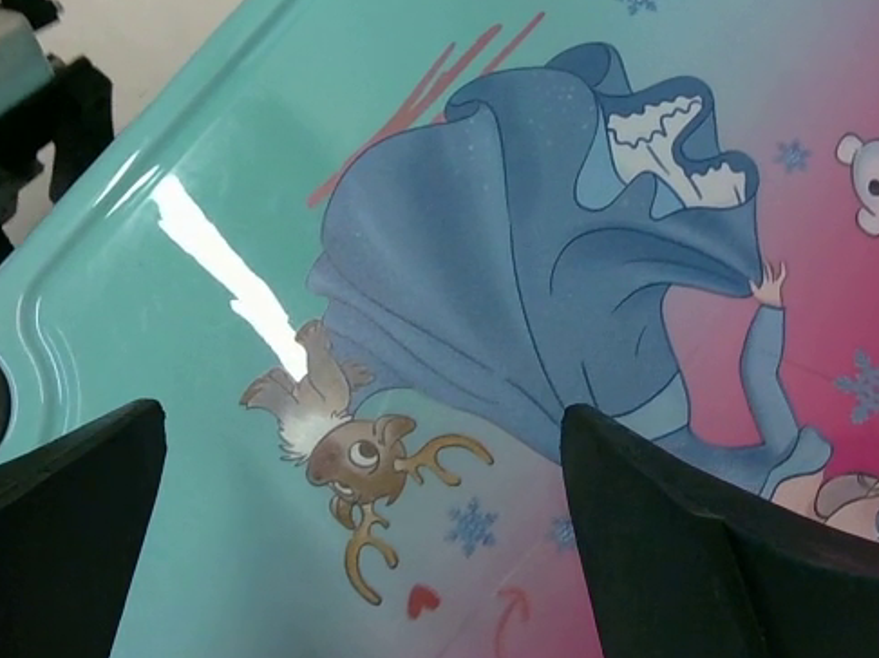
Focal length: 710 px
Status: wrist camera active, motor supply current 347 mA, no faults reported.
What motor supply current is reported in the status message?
The reported motor supply current is 347 mA.

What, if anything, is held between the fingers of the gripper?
Nothing is visibly held.

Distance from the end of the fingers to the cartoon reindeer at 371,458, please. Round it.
5 centimetres.

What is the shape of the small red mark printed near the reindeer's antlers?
The small red mark is shaped like a heart.

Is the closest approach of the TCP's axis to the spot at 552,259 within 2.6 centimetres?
No.

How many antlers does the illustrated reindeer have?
Two antlers.

